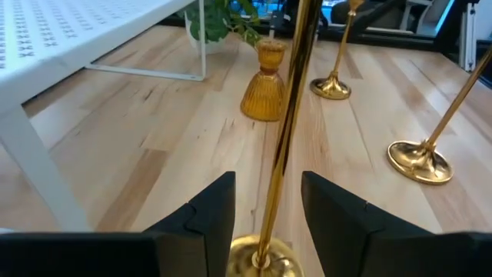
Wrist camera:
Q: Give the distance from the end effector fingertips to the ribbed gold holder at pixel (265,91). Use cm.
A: 24.1cm.
